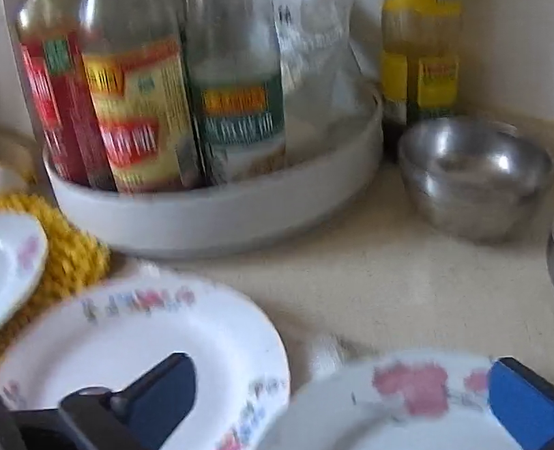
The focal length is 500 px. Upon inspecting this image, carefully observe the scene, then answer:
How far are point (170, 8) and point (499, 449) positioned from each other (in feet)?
0.989

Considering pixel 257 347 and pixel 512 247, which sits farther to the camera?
pixel 512 247

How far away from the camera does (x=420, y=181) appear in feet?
1.076

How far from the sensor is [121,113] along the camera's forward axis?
0.298 meters

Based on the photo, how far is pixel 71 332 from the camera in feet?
0.955

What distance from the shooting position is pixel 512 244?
34.3 cm

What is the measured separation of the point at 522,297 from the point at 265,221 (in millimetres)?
176

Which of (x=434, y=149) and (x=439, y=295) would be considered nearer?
(x=439, y=295)

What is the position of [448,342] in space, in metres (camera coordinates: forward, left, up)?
(0.276, -0.098, -0.067)

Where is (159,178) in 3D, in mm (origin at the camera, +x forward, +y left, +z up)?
(328, 77, 30)

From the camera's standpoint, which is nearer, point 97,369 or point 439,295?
point 97,369

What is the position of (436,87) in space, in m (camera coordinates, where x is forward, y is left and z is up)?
(0.400, -0.130, 0.116)

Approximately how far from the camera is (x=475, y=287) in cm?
31.1

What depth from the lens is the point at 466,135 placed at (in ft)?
1.225

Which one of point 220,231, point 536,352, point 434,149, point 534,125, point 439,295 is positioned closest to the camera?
point 536,352

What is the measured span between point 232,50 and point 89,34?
0.090 m

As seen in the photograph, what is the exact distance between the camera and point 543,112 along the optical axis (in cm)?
41.4

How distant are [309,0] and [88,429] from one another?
34.7 centimetres

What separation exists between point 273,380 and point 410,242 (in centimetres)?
16.0

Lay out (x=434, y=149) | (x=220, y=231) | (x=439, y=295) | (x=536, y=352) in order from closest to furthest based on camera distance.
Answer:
(x=536, y=352)
(x=439, y=295)
(x=220, y=231)
(x=434, y=149)

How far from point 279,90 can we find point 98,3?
0.430 feet

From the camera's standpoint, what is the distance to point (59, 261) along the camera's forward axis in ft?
1.114

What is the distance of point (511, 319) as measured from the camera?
0.931 ft
